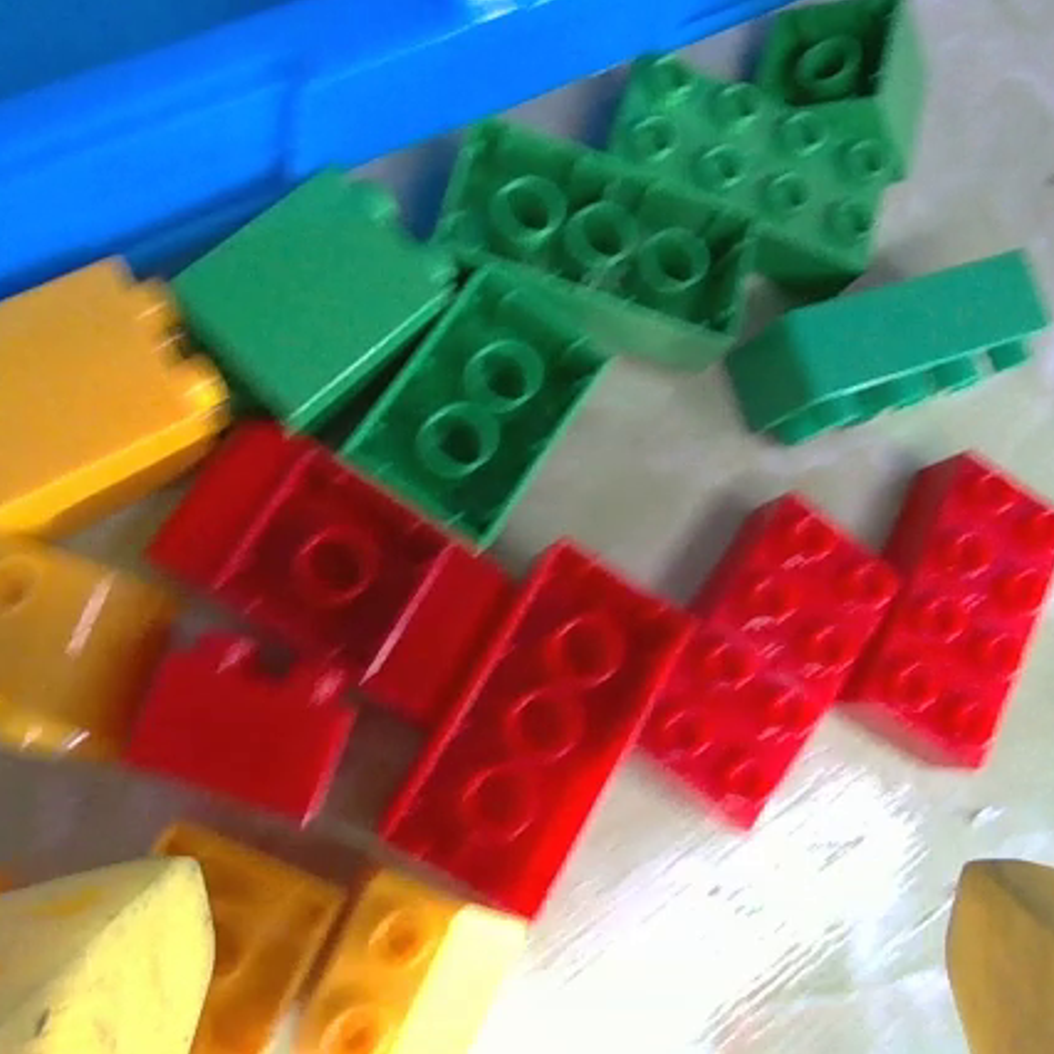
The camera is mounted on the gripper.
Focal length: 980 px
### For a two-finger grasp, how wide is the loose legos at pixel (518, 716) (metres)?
Roughly 0.028m.

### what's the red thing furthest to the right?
It's a red toy building brick with studs on top.

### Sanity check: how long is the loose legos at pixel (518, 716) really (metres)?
Roughly 0.062m.

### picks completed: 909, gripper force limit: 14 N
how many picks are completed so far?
909 picks are completed.

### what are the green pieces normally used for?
They're toy bricks for snapping together to build things.

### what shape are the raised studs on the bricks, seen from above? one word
Round

